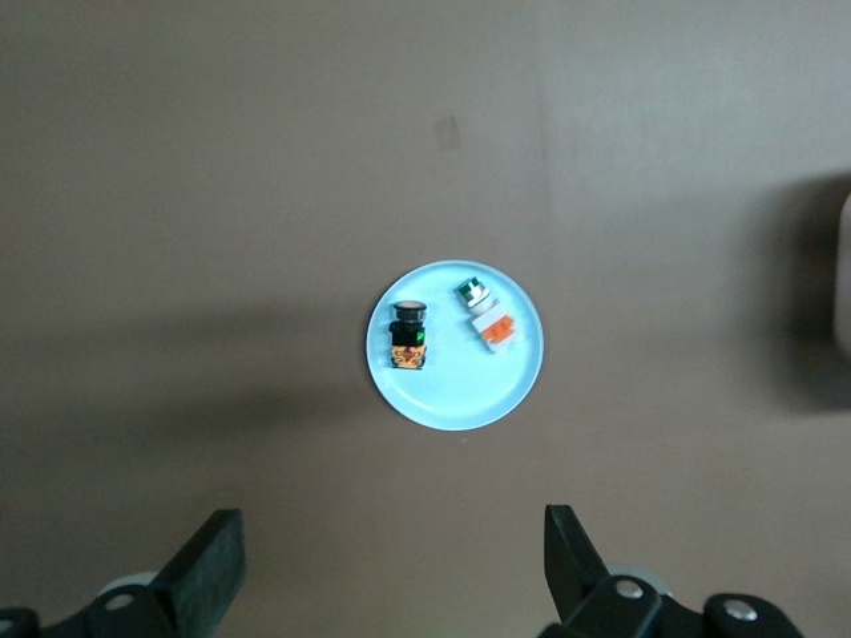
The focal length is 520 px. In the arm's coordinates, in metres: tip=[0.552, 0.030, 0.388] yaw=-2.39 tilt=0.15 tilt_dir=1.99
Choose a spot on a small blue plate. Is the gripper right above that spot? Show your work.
Small blue plate: pixel (455, 399)
Going straight down, the gripper lands at: (438, 299)
Error right in the image ≈ 0.017 m
Error up in the image ≈ -0.112 m
Image right, in the arm's axes = (cos(yaw), sin(yaw)) = (cos(-2.39), sin(-2.39)) = (-0.731, -0.683)
Image up, in the arm's axes = (-sin(yaw), cos(yaw)) = (0.683, -0.731)
Move = error right · image right + error up · image up = 0.017 · (-0.731, -0.683) + (-0.112) · (0.683, -0.731) = (-0.089, 0.070) m
Goal = tip + move = (0.552, 0.030) + (-0.089, 0.070) = (0.463, 0.100) m
Distance to move = √((-0.089)² + 0.070²) = 0.113 m
Lined up (within 0.02 m)? 0.113 ≥ 0.02, so no
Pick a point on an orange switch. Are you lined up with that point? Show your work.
Orange switch: pixel (496, 326)
Going straight down, the gripper lands at: (438, 299)
Error right in the image ≈ 0.060 m
Error up in the image ≈ -0.024 m
Image right, in the arm's axes = (cos(yaw), sin(yaw)) = (cos(-2.39), sin(-2.39)) = (-0.731, -0.683)
Image up, in the arm's axes = (-sin(yaw), cos(yaw)) = (0.683, -0.731)
Move = error right · image right + error up · image up = 0.060 · (-0.731, -0.683) + (-0.024) · (0.683, -0.731) = (-0.060, -0.023) m
Goal = tip + move = (0.552, 0.030) + (-0.060, -0.023) = (0.492, 0.007) m
Distance to move = √((-0.060)² + (-0.023)²) = 0.064 m
Lined up (within 0.02 m)? 0.064 ≥ 0.02, so no
